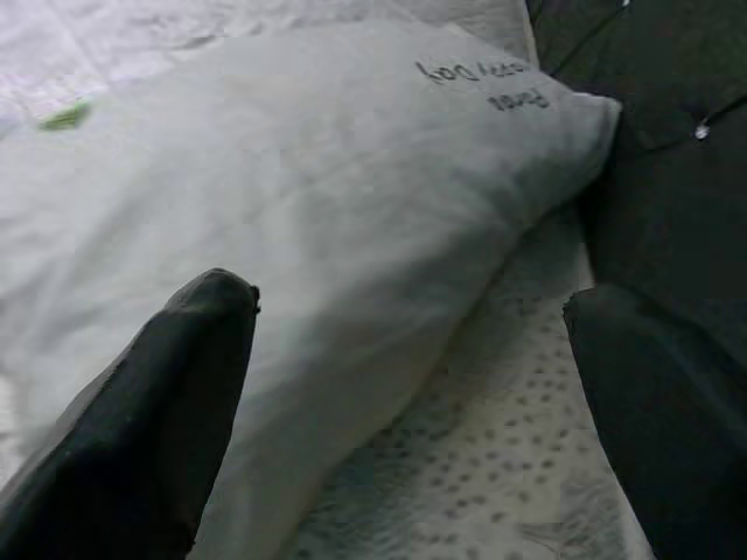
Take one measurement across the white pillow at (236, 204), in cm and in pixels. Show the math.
Actual size ≈ 27.7 cm
Edges: (107, 98), (431, 365)
Size in the image = √((431 - 107)² + (365 - 98)²) = 420 px
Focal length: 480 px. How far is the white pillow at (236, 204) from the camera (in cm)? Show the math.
Depth = focal length × actual size / size in the image = 480 × 27.7 / 420 = 31.7 cm
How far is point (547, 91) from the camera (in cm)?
43.5
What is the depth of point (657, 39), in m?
0.455
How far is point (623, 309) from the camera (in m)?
0.082
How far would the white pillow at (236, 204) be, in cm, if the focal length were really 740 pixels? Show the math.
Depth = focal length × actual size / size in the image = 740 × 27.7 / 420 = 48.8 cm
